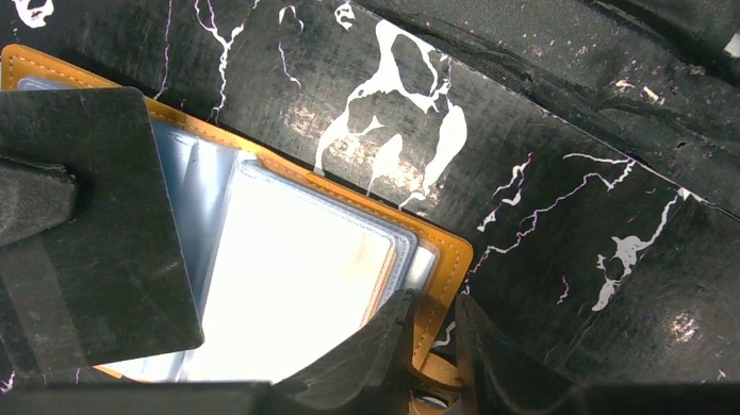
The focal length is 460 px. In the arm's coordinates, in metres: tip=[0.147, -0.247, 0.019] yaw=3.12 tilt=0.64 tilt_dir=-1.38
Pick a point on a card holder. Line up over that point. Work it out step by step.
Card holder: pixel (26, 63)
Going straight down, the gripper lands at: (432, 302)
Error right in the image ≈ -0.135 m
Error up in the image ≈ 0.075 m
Image right, in the arm's axes = (cos(yaw), sin(yaw)) = (cos(3.12), sin(3.12)) = (-1.000, 0.022)
Image up, in the arm's axes = (-sin(yaw), cos(yaw)) = (-0.022, -1.000)
Move = error right × image right + error up × image up = -0.135 × (-1.000, 0.022) + 0.075 × (-0.022, -1.000) = (0.133, -0.078) m
Goal = tip + move = (0.147, -0.247) + (0.133, -0.078) = (0.280, -0.325) m
Distance to move = √(0.133² + (-0.078)²) = 0.154 m
Lined up before moving (within 0.02 m)? 0.154 ≥ 0.02, so no
